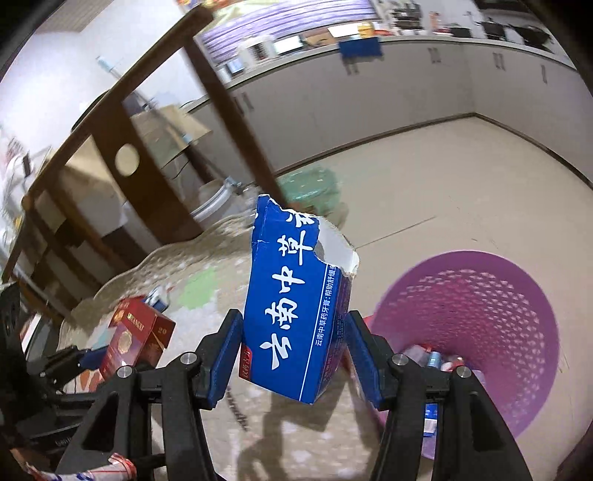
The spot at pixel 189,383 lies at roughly 6.2 cm from the camera.
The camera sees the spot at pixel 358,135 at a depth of 140.6 cm.
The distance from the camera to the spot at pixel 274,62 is 101.0 cm.
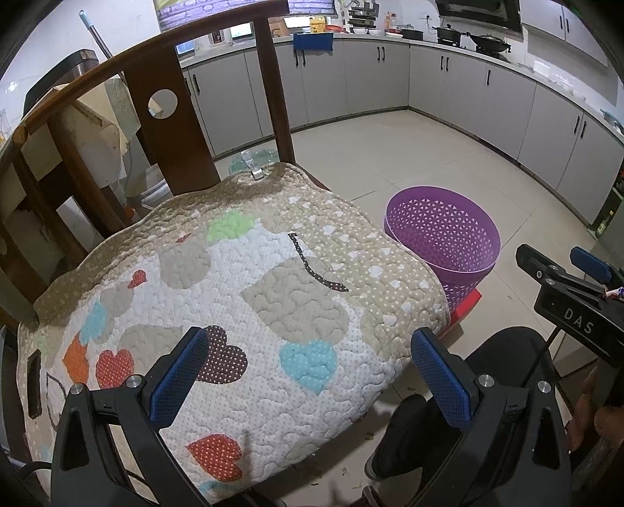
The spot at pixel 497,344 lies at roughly 22.6 cm from the camera.
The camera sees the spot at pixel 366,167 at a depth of 122.9 cm.
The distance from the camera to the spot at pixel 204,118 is 123.6 cm.
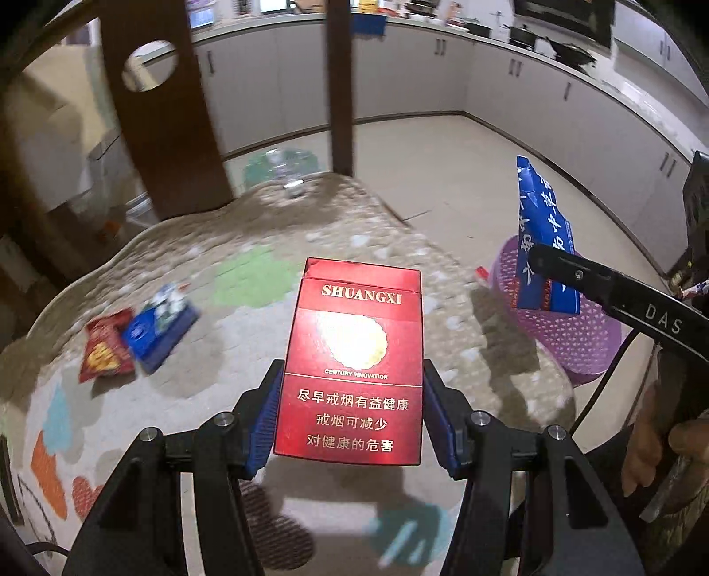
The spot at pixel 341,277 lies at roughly 11.7 cm from the camera.
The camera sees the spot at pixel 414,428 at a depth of 9.1 cm.
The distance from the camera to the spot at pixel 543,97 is 110.0 cm.
